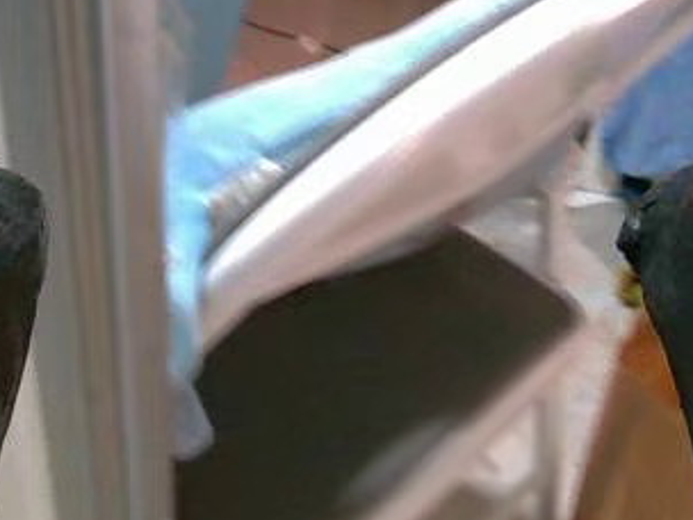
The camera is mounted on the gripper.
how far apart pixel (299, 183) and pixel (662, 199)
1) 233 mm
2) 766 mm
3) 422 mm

1

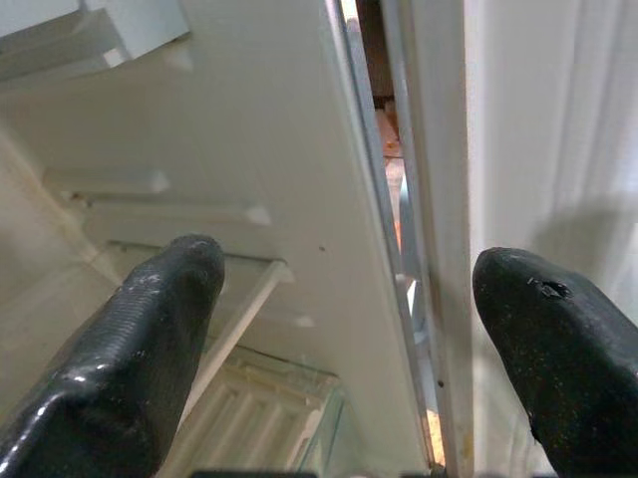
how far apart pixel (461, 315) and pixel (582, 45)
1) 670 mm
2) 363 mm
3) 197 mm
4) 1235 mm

3

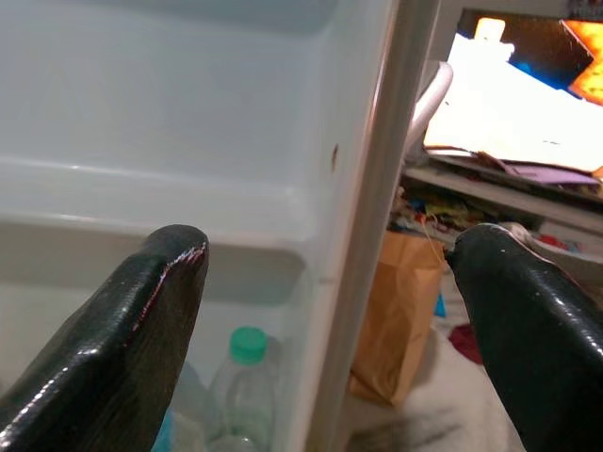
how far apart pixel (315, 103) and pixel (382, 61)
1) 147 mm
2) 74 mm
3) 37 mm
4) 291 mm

2

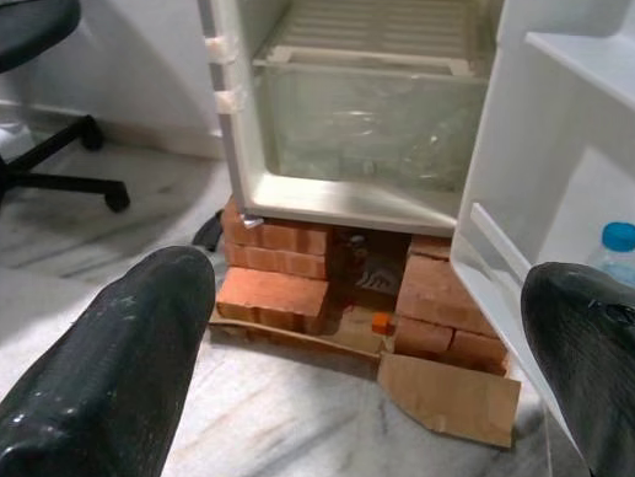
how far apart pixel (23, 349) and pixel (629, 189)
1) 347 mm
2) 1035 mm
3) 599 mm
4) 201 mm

2

